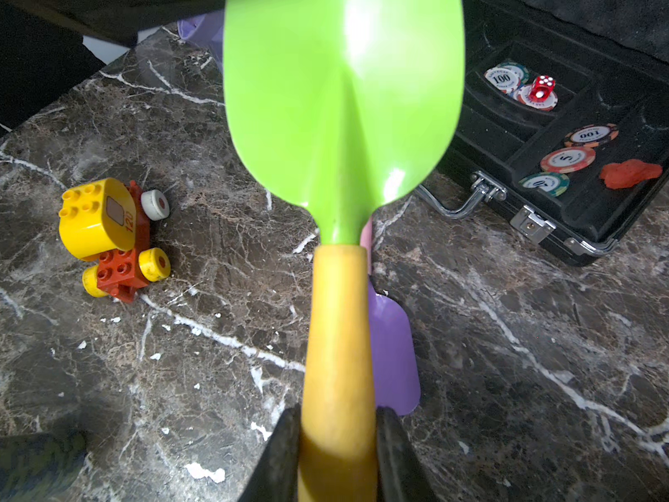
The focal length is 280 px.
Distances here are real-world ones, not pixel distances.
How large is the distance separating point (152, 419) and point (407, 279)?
0.747ft

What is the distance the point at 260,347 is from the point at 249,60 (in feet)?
0.642

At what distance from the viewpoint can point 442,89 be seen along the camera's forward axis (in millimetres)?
84

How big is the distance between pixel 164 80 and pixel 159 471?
432 millimetres

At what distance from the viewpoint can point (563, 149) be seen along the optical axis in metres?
0.275

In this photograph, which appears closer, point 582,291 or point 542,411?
point 542,411

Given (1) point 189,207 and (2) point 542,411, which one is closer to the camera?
(2) point 542,411

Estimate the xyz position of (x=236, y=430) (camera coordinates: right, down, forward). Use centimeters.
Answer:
(-7.2, 12.4, 20.5)

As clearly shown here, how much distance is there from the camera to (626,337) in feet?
0.704

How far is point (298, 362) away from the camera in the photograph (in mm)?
224

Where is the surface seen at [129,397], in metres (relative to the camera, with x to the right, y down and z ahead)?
(-0.162, 0.108, 0.220)

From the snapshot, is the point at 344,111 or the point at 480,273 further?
the point at 480,273

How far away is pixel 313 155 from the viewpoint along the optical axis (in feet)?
0.295

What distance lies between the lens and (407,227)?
0.269 m

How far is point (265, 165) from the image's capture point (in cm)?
9.0

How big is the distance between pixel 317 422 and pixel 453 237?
0.228 meters

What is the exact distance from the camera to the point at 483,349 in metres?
0.218

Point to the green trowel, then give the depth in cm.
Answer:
(341, 108), 8.7 cm
